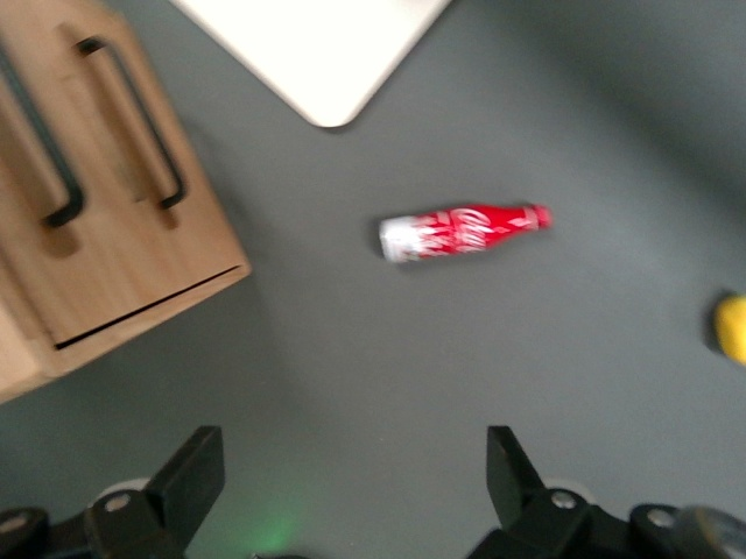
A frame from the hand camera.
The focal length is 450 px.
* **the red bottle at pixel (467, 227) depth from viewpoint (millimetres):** 517
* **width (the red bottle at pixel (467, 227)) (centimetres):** 5.5
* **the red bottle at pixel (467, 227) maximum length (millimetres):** 198
